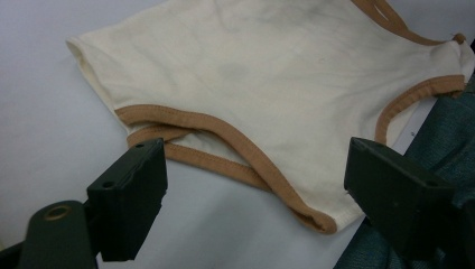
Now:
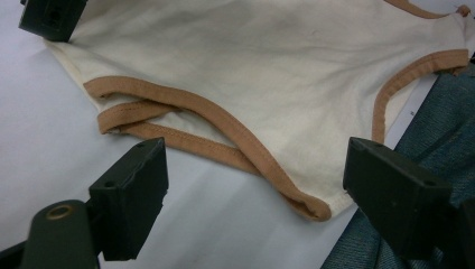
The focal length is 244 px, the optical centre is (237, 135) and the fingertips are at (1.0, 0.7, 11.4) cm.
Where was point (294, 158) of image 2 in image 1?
[302, 176]
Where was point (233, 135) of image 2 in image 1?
[247, 154]
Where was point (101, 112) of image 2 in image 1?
[130, 134]
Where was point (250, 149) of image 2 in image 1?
[262, 167]
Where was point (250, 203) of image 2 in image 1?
[262, 217]
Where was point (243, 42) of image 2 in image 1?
[255, 70]
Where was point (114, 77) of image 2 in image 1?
[143, 106]
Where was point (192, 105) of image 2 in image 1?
[210, 127]
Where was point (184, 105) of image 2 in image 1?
[203, 127]
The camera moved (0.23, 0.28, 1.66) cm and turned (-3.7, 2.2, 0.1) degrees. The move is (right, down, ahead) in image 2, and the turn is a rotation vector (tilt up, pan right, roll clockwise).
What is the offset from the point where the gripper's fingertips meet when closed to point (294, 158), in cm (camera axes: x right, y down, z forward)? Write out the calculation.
In image 1: (302, 176)
Lens distortion: small
With the camera's turn undone = (302, 176) rotated by (3.7, -2.2, -0.1) degrees = (292, 160)
Shift in x = 292 - 294 = -2 px, too small to triangulate
Estimated depth ≈ 13.8 cm
Right of the camera = (x - centre x) * depth / focal length = (294 - 237) * 13.8 / 244 = 3.2 cm
Down from the camera = (y - centre y) * depth / focal length = (158 - 135) * 13.8 / 244 = 1.3 cm
Offset = (right, down, depth) - fingertips = (3.2, 1.3, 13.8) - (1.0, 0.7, 11.4) = (2.2, 0.6, 2.4) cm
Between the fingers? no
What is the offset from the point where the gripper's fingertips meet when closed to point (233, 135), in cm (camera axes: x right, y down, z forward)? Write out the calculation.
In image 1: (247, 154)
Lens distortion: small
With the camera's turn undone = (247, 154) rotated by (3.7, -2.2, -0.1) degrees = (238, 138)
Shift in x = 238 - 233 = 5 px, too small to triangulate
Estimated depth ≈ 13.3 cm
Right of the camera = (x - centre x) * depth / focal length = (233 - 237) * 13.3 / 244 = -0.2 cm
Down from the camera = (y - centre y) * depth / focal length = (135 - 135) * 13.3 / 244 = 0.0 cm
Offset = (right, down, depth) - fingertips = (-0.2, 0.0, 13.3) - (1.0, 0.7, 11.4) = (-1.2, -0.7, 1.9) cm
Between the fingers? no
